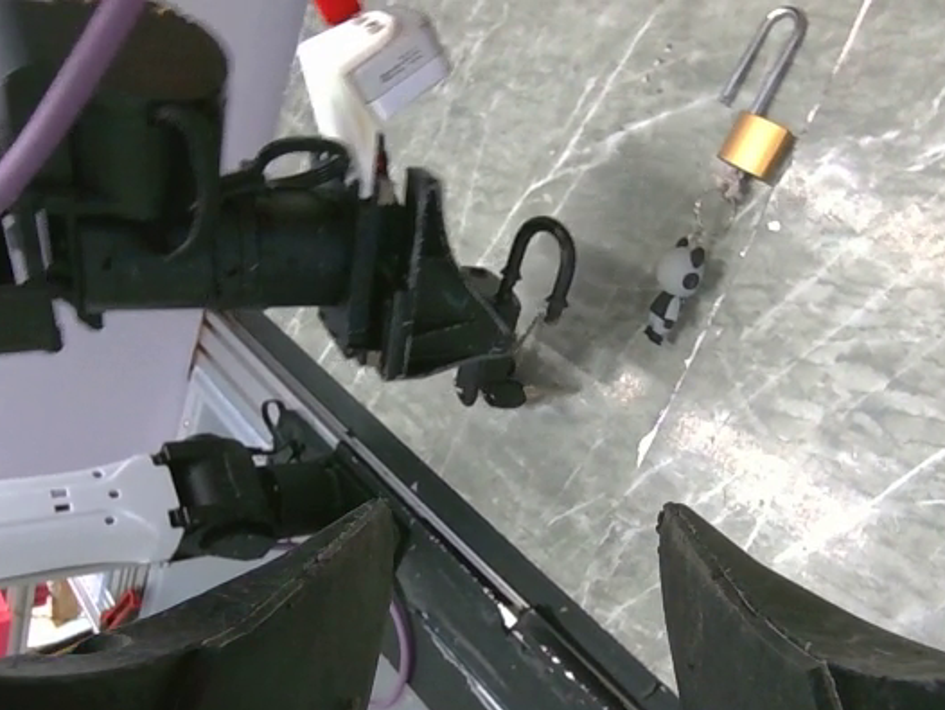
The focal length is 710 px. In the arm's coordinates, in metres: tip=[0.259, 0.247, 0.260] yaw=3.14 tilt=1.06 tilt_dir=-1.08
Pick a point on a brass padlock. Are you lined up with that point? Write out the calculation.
Brass padlock: pixel (759, 144)
Going straight down, the gripper lands at: (879, 467)
Offset right in the image ≈ -0.051 m
Offset up in the image ≈ 0.163 m
Image right, in the arm's axes = (cos(yaw), sin(yaw)) = (cos(3.14), sin(3.14)) = (-1.000, 0.002)
Image up, in the arm's axes = (-sin(yaw), cos(yaw)) = (-0.002, -1.000)
Move = offset right × image right + offset up × image up = -0.051 × (-1.000, 0.002) + 0.163 × (-0.002, -1.000) = (0.051, -0.163) m
Goal = tip + move = (0.259, 0.247) + (0.051, -0.163) = (0.310, 0.084) m
Distance to move = √(0.051² + (-0.163)²) = 0.171 m
Lined up (within 0.02 m)? 0.171 ≥ 0.02, so no
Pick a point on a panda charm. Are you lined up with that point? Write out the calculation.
Panda charm: pixel (683, 265)
Going straight down, the gripper lands at: (879, 467)
Offset right in the image ≈ -0.091 m
Offset up in the image ≈ 0.106 m
Image right, in the arm's axes = (cos(yaw), sin(yaw)) = (cos(3.14), sin(3.14)) = (-1.000, 0.002)
Image up, in the arm's axes = (-sin(yaw), cos(yaw)) = (-0.002, -1.000)
Move = offset right × image right + offset up × image up = -0.091 × (-1.000, 0.002) + 0.106 × (-0.002, -1.000) = (0.091, -0.106) m
Goal = tip + move = (0.259, 0.247) + (0.091, -0.106) = (0.350, 0.141) m
Distance to move = √(0.091² + (-0.106)²) = 0.140 m
Lined up (within 0.02 m)? 0.140 ≥ 0.02, so no
